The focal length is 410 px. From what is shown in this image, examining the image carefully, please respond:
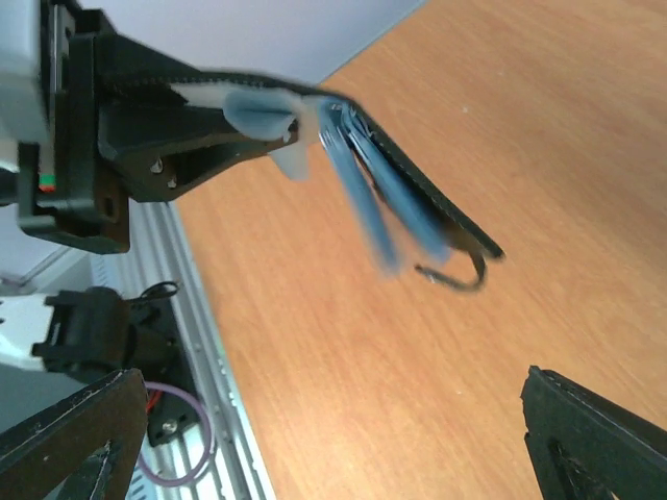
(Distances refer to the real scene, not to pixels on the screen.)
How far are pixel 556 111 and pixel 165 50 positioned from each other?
19.36 inches

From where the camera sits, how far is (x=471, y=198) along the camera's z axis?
43.0cm

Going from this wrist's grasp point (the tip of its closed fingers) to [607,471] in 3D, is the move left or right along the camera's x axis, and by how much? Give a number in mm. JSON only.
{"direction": "right", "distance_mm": 45}

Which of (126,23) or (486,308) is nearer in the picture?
(486,308)

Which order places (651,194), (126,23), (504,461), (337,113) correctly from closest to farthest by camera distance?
(337,113) → (504,461) → (651,194) → (126,23)

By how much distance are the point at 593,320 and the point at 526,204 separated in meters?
0.124

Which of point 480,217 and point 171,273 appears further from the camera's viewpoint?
point 171,273

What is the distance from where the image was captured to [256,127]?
0.541ft

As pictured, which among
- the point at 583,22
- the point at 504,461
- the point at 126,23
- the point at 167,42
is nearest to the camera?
the point at 504,461

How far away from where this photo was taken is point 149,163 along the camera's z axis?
0.161m

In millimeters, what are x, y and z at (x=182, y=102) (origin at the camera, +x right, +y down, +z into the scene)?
(-58, -57, 160)

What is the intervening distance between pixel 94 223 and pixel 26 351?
0.929 ft

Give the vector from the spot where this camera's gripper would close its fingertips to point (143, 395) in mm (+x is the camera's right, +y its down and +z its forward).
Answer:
(-45, 1, 0)

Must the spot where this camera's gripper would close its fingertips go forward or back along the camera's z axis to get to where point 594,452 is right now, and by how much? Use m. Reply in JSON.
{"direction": "back", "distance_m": 0.026}

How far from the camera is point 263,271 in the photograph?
19.78 inches

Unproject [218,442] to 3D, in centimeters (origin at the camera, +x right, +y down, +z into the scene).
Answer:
(-11.8, 20.6, 43.0)

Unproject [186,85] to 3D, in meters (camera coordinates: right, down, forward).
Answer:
(-0.055, -0.061, 0.154)

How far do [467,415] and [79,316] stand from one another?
36.5 centimetres

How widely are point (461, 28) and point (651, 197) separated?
32.2 centimetres

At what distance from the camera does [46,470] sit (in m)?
0.064

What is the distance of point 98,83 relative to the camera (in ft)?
0.491

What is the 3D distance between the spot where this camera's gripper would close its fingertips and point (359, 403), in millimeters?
317

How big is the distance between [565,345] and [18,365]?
0.477 metres

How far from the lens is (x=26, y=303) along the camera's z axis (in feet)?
1.221

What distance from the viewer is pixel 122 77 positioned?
149 mm

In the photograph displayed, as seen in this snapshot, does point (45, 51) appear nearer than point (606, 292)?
Yes

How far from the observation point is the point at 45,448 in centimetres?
6.3
